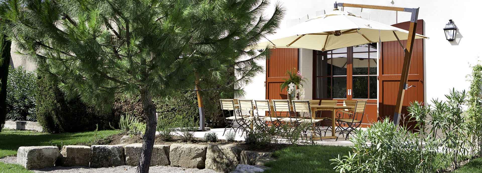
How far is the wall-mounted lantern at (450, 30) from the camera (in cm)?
594.9
